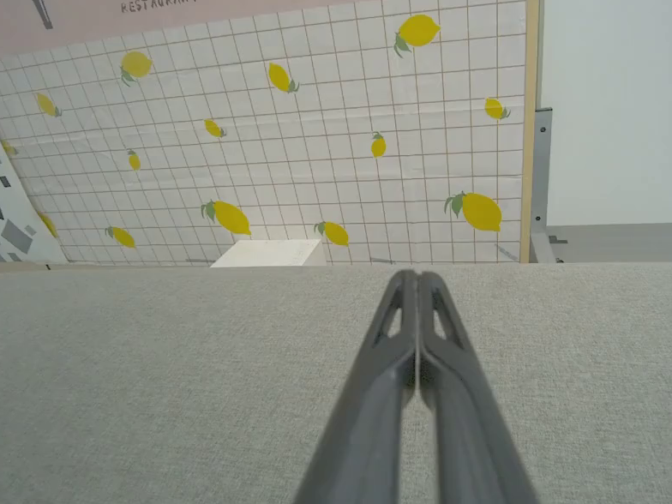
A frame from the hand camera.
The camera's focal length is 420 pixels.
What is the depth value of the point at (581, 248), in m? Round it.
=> Roughly 1.01 m from the viewpoint.
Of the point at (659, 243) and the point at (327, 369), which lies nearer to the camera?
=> The point at (327, 369) is the nearer one.
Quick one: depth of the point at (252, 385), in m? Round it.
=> Maybe 0.29 m.
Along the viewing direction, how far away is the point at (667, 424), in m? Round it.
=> I'd say 0.20 m.
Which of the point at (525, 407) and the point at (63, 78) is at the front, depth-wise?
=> Closer: the point at (525, 407)
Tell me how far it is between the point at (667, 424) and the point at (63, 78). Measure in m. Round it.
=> Looks like 1.23 m.
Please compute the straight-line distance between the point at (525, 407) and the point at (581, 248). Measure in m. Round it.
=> Around 0.94 m, point to point.
